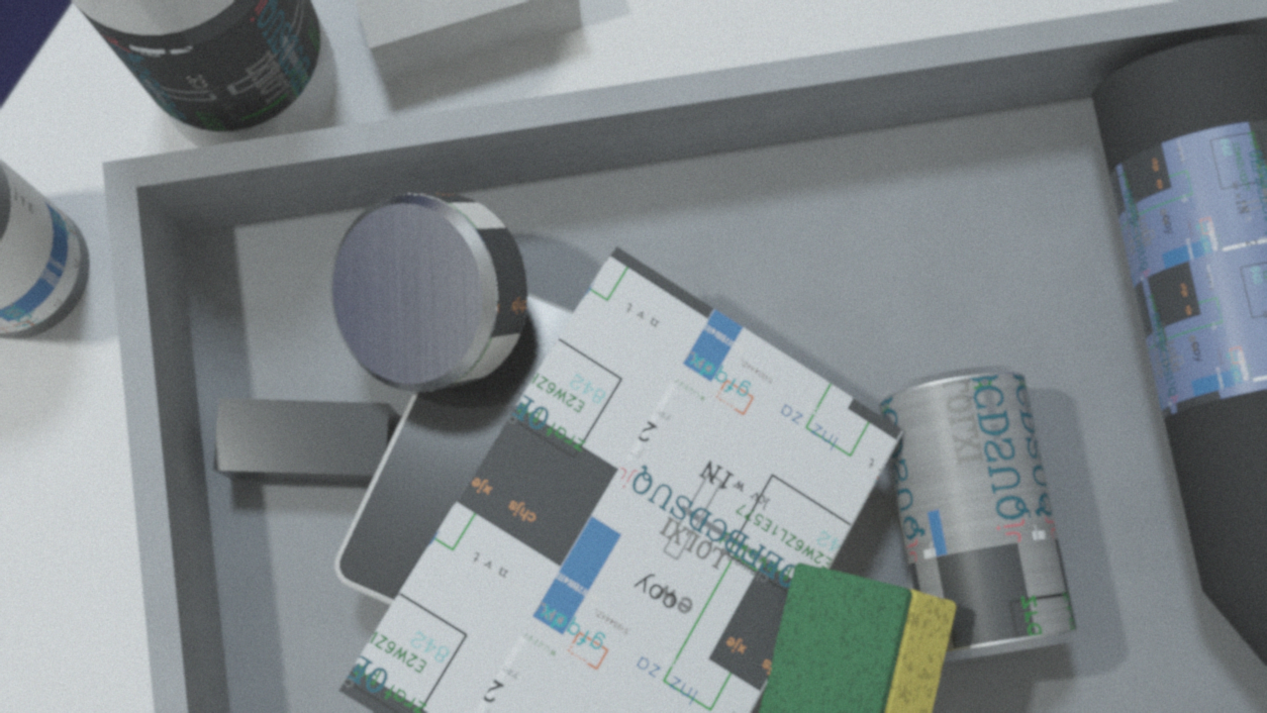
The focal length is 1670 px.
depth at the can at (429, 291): 70.8 cm
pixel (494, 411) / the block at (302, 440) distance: 8.8 cm
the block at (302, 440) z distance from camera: 75.2 cm
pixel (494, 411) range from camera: 74.8 cm
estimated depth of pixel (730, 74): 74.5 cm
